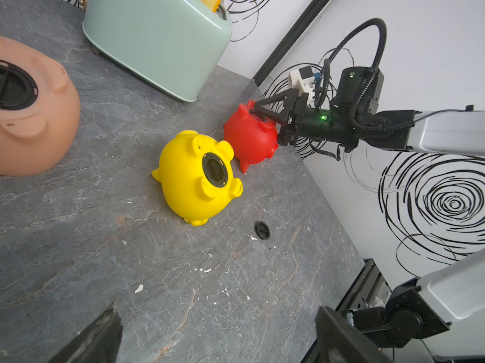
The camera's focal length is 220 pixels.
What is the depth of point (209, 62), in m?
0.402
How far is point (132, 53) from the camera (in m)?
0.374
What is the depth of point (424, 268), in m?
0.584
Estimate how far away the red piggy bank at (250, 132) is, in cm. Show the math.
True span ≈ 10.9 cm
Edges: (238, 109), (265, 158)
Span in the image = √((265 − 238)² + (158 − 109)²) = 56 px
Distance from the camera = focal length × true span ÷ span in the image = 220 × 10.9 ÷ 56 = 42.8 cm
